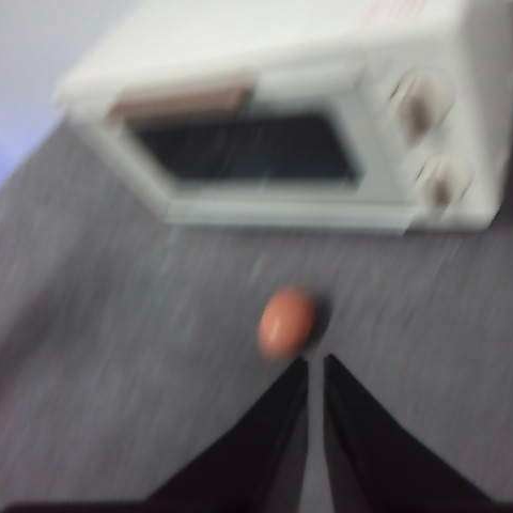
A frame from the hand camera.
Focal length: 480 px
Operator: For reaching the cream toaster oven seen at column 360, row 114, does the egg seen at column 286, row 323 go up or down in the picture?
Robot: Up.
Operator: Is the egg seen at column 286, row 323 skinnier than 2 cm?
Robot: No.
